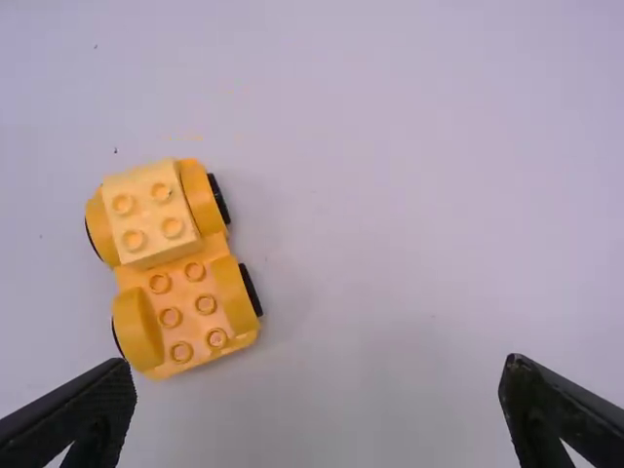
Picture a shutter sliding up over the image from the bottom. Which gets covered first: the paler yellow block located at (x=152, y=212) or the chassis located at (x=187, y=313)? The chassis.
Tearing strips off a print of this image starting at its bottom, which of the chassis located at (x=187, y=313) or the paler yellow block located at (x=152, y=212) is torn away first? The chassis.
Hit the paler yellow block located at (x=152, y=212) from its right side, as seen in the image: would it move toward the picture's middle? No.
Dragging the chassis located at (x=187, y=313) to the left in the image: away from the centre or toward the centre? Away from the centre.
